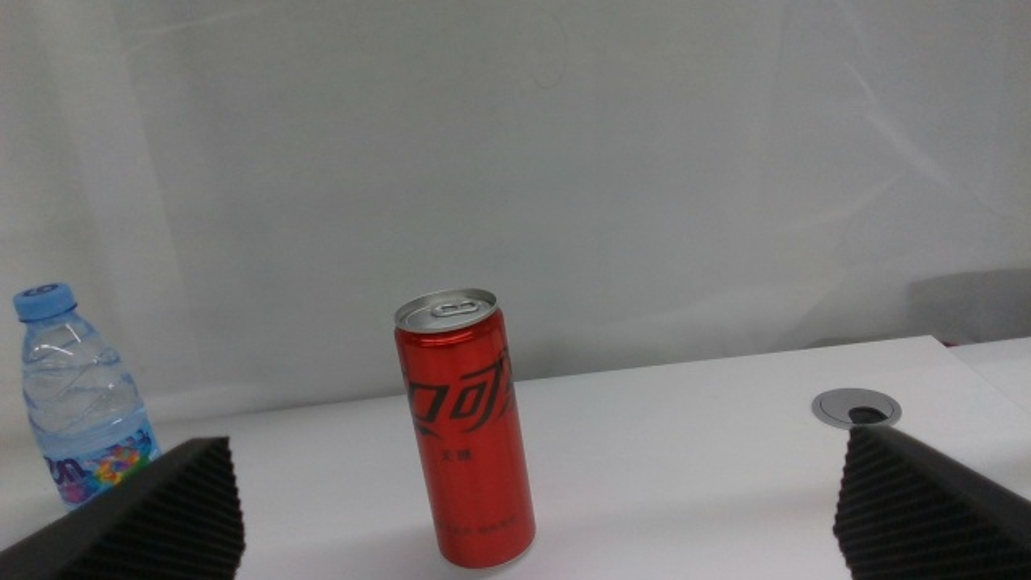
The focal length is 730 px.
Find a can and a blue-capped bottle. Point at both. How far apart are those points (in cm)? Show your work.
Can: pixel (467, 426), depth ~ 35.9 cm
Blue-capped bottle: pixel (78, 403), depth ~ 45.2 cm
Difference across the image ~ 24.6 cm
Depth difference = 45.2 - 35.9 = 9.3 cm
Straight-line distance = sqrt(difference across the image**2 + depth difference**2) = sqrt(24.6**2 + 9.3**2) = 26.3 cm
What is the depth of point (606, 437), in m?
0.51
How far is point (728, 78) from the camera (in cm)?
55.8
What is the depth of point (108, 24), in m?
0.52
